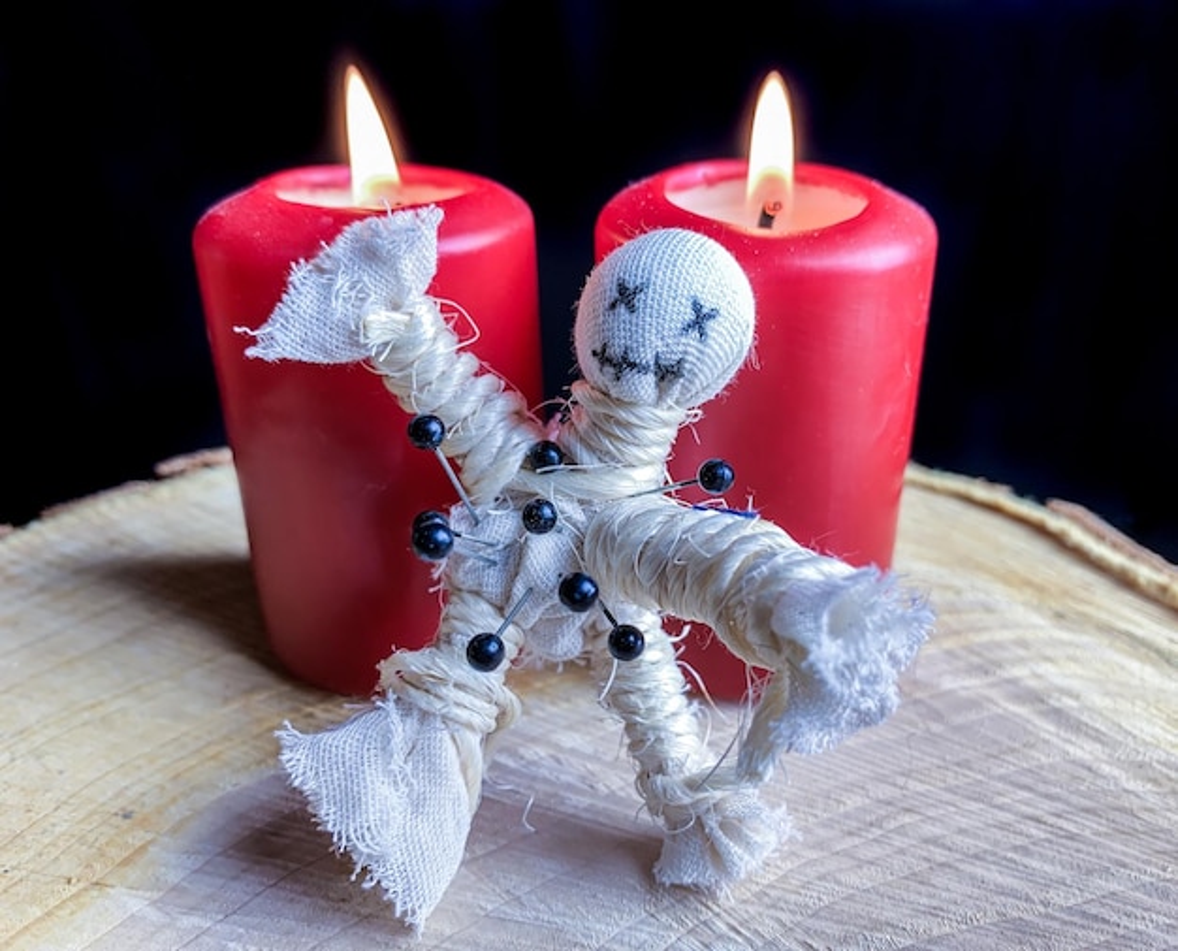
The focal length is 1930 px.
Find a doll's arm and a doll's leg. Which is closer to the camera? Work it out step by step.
Doll's arm: pixel (770, 614), depth ≈ 21.0 cm
Doll's leg: pixel (411, 759), depth ≈ 23.3 cm
Compare the depths: 21.0 < 23.3
Answer: doll's arm
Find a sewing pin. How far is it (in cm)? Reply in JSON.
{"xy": [433, 441], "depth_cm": 22.9}
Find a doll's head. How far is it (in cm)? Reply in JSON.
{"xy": [665, 321], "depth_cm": 22.2}
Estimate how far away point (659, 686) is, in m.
0.237
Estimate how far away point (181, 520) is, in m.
0.333
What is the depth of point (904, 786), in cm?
25.7
